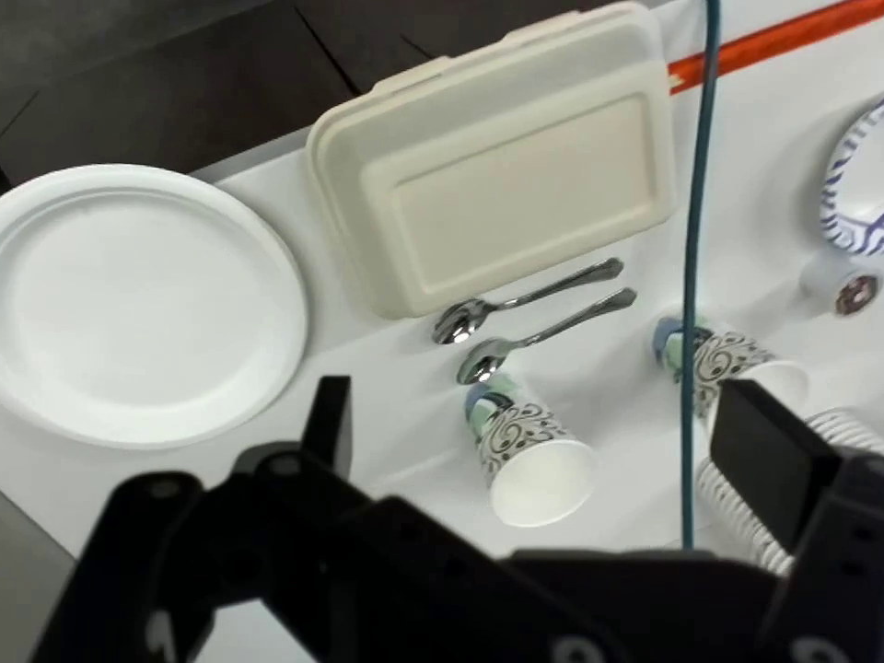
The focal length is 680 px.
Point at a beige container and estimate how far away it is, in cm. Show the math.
Position in the image: (492, 167)
Opposite edges: (329, 226), (668, 94)
Span in pixels = sqrt((668 - 329)^2 + (226 - 94)^2) = 364 px
Physical span ≈ 21.3 cm
Distance = focal length * physical span / span in pixels = 680 * 21.3 / 364 = 39.8 cm
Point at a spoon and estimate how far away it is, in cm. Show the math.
Position in the image: (487, 355)
Opposite edges: (457, 375), (625, 288)
Span in pixels = sqrt((625 - 457)^2 + (375 - 288)^2) = 189 px
Physical span ≈ 15.6 cm
Distance = focal length * physical span / span in pixels = 680 * 15.6 / 189 = 56.1 cm
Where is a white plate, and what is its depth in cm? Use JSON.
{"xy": [127, 296], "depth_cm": 45.2}
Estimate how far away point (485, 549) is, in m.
0.710
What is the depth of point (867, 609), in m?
0.077
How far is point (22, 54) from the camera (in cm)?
107.9
